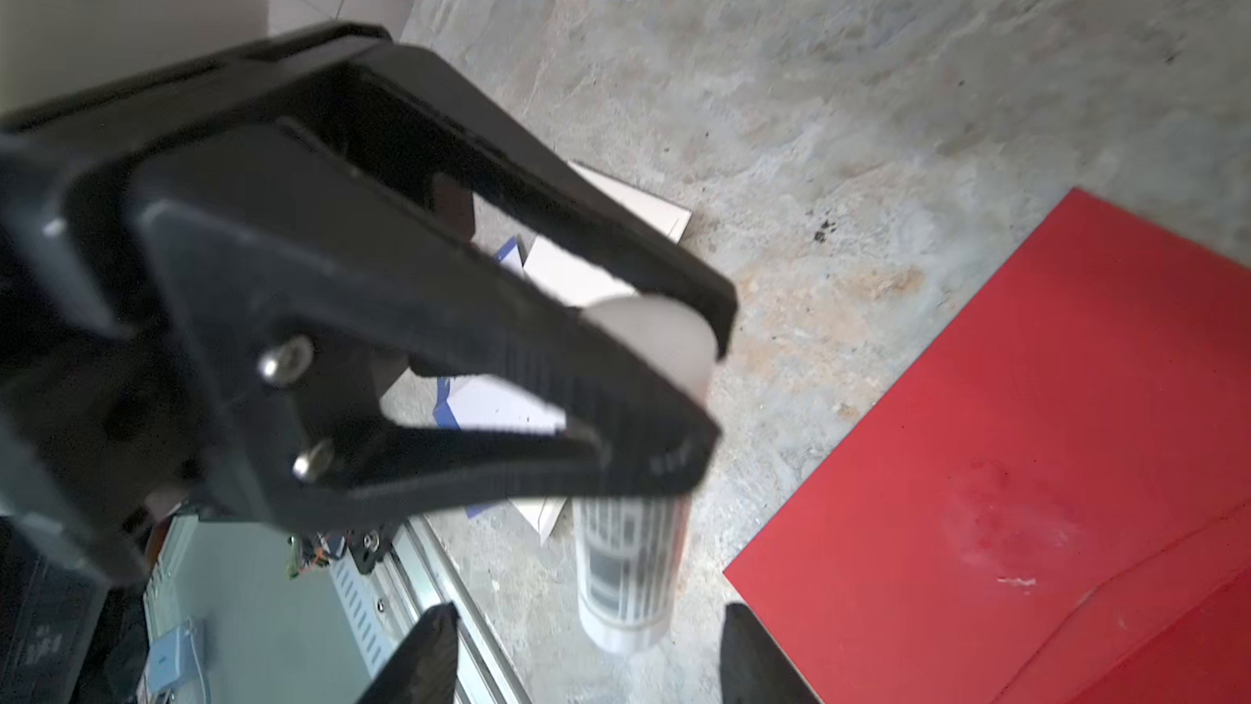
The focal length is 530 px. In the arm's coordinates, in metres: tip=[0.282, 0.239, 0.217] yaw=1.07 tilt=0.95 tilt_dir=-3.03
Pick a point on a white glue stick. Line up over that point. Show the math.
White glue stick: at (631, 534)
Spot straight below the gripper: (640, 613)
Offset right in the image ≈ 0.010 m
Offset up in the image ≈ 0.017 m
Image right, in the arm's axes = (cos(yaw), sin(yaw)) = (cos(1.07), sin(1.07)) = (0.480, 0.877)
Image up, in the arm's axes = (-sin(yaw), cos(yaw)) = (-0.877, 0.480)
Move = offset right * image right + offset up * image up = 0.010 * (0.480, 0.877) + 0.017 * (-0.877, 0.480) = (-0.010, 0.017) m
Target = tip + move = (0.282, 0.239) + (-0.010, 0.017) = (0.272, 0.256) m
Length of the move = sqrt((-0.010)^2 + 0.017^2) = 0.01972 m
Lined up before the move (within 0.02 m)? 0.01972 < 0.02, so yes
